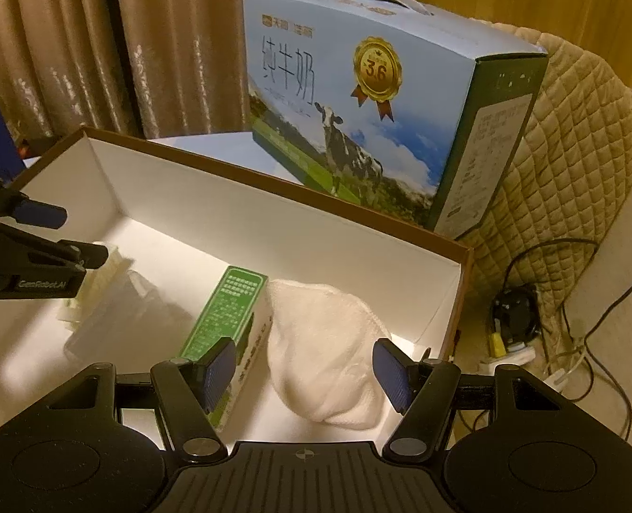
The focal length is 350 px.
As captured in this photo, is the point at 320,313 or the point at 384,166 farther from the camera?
the point at 384,166

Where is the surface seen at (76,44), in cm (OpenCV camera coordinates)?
(-91.9, -83.3, 94.5)

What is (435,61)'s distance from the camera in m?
0.176

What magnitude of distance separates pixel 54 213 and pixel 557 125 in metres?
0.561

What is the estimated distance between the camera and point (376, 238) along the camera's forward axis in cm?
20.2

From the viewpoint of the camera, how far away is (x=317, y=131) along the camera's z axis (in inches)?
12.36

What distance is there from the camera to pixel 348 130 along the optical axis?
276 millimetres

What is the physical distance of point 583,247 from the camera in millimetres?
507

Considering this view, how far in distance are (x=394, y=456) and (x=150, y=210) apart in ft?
1.042

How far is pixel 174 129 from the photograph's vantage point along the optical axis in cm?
137.9

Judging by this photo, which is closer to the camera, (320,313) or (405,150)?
(320,313)

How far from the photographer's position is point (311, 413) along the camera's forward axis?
207mm

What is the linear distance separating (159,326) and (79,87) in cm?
145.9

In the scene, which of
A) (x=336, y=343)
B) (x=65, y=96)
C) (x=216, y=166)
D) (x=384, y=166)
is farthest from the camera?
(x=65, y=96)

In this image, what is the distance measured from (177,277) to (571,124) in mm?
527

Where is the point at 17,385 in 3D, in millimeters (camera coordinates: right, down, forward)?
(-269, 117, 217)

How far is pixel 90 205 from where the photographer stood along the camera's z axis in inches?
12.16
